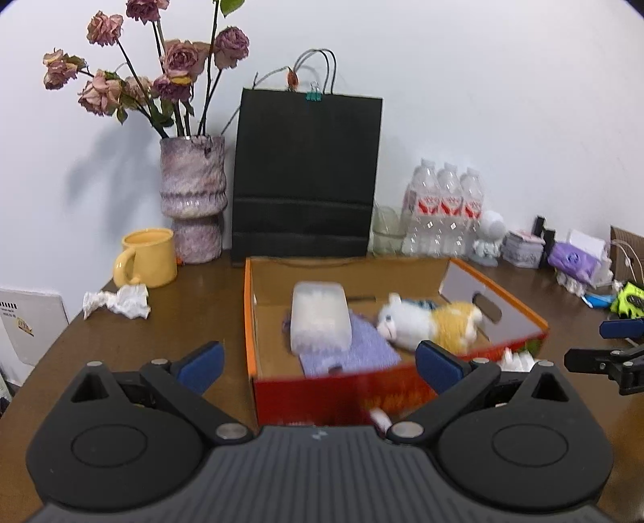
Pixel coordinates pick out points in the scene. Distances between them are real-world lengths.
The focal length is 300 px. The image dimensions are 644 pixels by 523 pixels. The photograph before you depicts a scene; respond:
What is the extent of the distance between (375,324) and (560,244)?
22.96 inches

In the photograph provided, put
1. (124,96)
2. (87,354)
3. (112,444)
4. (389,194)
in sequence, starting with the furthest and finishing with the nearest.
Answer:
(389,194), (124,96), (87,354), (112,444)

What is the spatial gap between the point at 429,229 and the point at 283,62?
1.598 ft

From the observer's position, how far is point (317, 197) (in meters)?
0.524

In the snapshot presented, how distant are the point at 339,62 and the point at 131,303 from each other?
59.4 centimetres

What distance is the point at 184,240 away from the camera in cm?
52.5

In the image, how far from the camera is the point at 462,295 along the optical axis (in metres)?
0.437

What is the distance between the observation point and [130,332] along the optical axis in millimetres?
331

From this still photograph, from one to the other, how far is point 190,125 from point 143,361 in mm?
477

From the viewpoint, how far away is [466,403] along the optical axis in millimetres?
68

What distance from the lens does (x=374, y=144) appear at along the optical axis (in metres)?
0.492

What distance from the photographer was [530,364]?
230 mm

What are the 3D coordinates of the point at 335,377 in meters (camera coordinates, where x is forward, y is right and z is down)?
(0.207, 0.011, 0.077)

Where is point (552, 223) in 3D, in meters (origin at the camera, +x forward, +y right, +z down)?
(0.737, 0.735, -0.147)

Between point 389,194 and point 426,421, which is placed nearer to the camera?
point 426,421

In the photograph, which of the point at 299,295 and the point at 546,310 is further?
the point at 546,310

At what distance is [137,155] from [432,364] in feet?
2.263

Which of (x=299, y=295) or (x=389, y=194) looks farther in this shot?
(x=389, y=194)

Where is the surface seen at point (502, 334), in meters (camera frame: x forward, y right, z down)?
(0.346, 0.246, 0.087)

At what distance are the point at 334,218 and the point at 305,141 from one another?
149mm

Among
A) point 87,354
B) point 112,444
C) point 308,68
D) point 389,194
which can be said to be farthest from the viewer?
point 389,194

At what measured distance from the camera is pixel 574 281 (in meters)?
0.537

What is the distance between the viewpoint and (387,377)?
22.2cm
